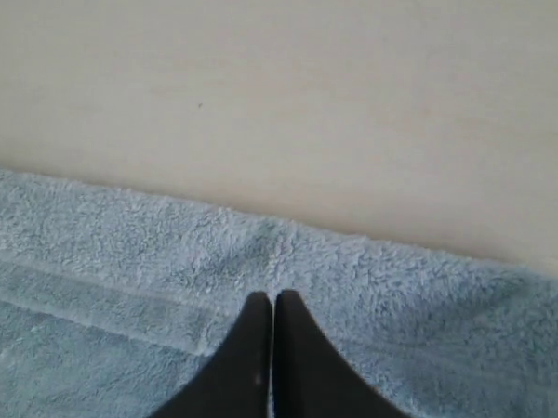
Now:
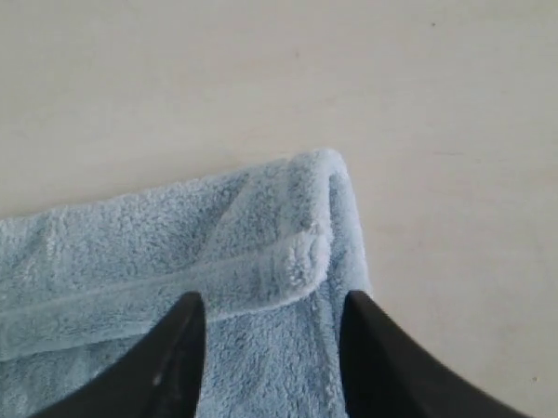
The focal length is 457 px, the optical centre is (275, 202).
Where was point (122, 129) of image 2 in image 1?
[372, 158]
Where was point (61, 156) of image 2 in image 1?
[298, 162]
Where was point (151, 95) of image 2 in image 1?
[417, 132]
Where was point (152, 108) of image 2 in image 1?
[415, 148]
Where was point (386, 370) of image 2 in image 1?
on the gripper
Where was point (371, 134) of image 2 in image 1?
out of view
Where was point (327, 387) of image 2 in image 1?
out of view
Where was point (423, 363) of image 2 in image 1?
on the gripper
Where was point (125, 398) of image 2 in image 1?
on the gripper
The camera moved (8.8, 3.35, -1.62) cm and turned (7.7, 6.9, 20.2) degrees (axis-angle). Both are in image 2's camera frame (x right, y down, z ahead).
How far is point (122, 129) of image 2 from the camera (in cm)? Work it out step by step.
Match in image 1: (372, 158)
Lens distortion: small
With the camera's turn undone = (372, 158) rotated by (-7.7, -6.9, -20.2) degrees = (306, 198)
Disparity in x = 306 - 122 = 184 px
Pixels from centre = 306 - 275 = 31 px
Depth = (focal length · move right - pixels from centre · move ahead) / disparity = (457 · 8.8 - 31 · (-1.62)) / 184 = (4021.6 - (-50.22)) / 184 = 4071.82 / 184 = 22.1 cm
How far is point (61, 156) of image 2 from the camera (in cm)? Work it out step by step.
Match in image 1: (298, 162)
Lens distortion: small
With the camera's turn undone = (298, 162) rotated by (-7.7, -6.9, -20.2) degrees = (239, 226)
Disparity in x = 239 - 61 = 178 px
Pixels from centre = 239 - 275 = -36 px
Depth = (focal length · move right - pixels from centre · move ahead) / disparity = (457 · 8.8 - (-36) · (-1.62)) / 178 = (4021.6 - 58.32) / 178 = 3963.28 / 178 = 22.3 cm
